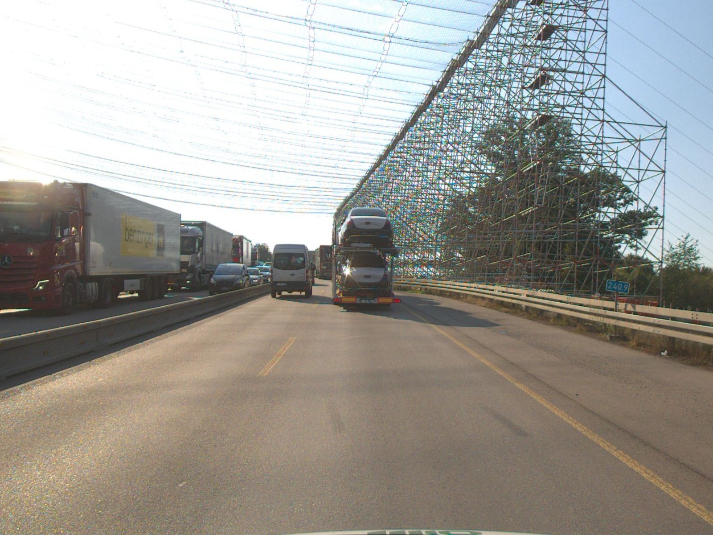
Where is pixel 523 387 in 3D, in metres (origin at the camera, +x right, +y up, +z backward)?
(2.30, -1.57, -9.82)

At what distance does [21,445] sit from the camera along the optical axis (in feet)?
21.0

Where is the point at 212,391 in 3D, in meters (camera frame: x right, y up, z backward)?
(-1.81, -1.49, -9.13)

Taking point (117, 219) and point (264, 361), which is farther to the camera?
point (117, 219)

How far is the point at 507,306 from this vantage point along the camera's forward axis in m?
30.2

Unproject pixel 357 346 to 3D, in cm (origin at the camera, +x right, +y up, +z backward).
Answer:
(3, -156, -1488)

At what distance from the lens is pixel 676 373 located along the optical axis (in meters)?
11.4

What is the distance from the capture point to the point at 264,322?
20908mm

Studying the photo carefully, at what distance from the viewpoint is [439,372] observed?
36.5 ft

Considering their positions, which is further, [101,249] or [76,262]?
[101,249]

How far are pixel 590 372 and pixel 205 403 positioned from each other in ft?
20.5

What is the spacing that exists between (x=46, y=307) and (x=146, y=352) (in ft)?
29.6

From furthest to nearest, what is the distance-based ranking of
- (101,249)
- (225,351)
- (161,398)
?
(101,249) > (225,351) > (161,398)

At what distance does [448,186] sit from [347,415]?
1753 inches

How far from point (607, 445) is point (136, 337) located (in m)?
11.5

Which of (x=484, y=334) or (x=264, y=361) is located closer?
(x=264, y=361)

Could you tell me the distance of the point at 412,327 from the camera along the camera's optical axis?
65.1 feet

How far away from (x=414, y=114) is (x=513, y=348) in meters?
58.9

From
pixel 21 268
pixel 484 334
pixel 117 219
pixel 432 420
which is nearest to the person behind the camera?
pixel 432 420

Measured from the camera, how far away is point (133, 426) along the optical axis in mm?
6992

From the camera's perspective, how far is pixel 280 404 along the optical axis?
8310mm

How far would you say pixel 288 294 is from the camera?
3671 cm

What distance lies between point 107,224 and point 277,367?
15996 mm
